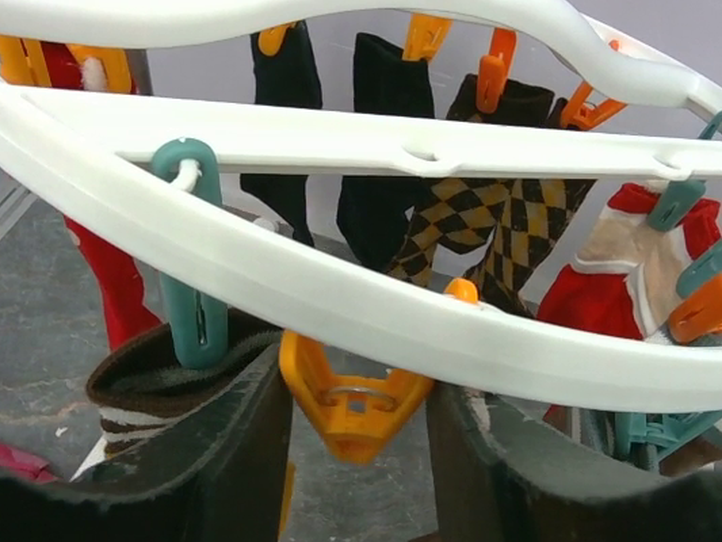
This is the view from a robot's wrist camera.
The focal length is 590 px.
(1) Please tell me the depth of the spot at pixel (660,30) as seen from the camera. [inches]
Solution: Approx. 18.5 in
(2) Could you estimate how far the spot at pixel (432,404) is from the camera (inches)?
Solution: Approx. 4.8 in
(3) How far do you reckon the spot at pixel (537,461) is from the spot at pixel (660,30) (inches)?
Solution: Approx. 19.7 in
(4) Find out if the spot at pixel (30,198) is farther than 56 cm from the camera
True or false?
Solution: True
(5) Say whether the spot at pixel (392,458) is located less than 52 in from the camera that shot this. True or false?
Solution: True
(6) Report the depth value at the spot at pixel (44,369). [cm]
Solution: Approx. 57.9 cm
